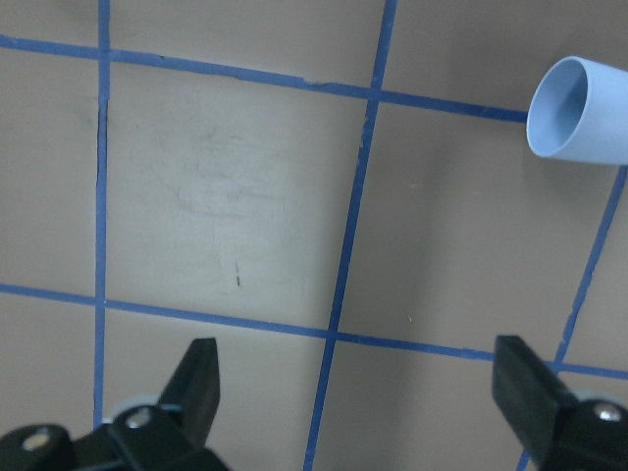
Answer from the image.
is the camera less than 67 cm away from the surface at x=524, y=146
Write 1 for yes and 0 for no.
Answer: 1
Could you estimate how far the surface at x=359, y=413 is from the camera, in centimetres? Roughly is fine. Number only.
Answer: 50
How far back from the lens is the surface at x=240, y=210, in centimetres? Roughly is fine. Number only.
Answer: 43
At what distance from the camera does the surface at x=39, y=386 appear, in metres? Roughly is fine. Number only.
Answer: 0.50
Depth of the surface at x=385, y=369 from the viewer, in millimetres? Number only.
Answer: 484
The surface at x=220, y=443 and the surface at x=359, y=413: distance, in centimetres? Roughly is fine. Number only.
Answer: 16
